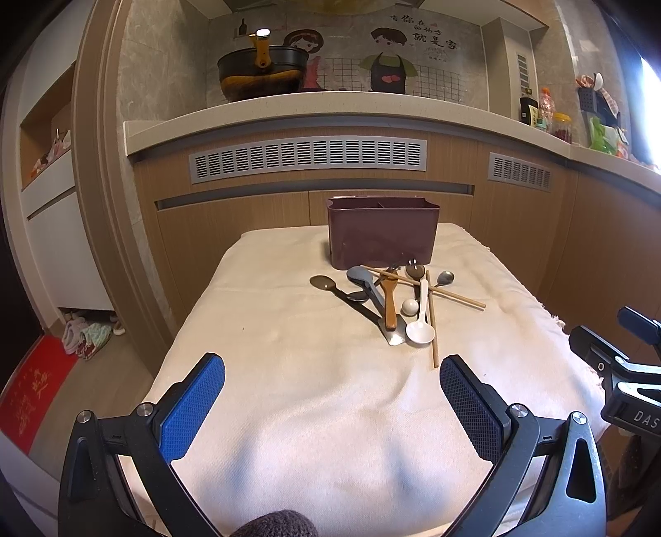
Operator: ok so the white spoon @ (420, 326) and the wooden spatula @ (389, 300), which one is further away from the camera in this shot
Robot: The wooden spatula.
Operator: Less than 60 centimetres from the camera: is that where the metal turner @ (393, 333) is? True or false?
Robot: True.
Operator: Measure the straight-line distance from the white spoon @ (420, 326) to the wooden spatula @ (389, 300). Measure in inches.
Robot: About 2.4 inches.
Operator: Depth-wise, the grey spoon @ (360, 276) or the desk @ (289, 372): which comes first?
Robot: The desk.
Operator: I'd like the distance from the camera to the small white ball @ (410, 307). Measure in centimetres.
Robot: About 31.0 centimetres.
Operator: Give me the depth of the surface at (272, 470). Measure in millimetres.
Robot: About 151 millimetres.
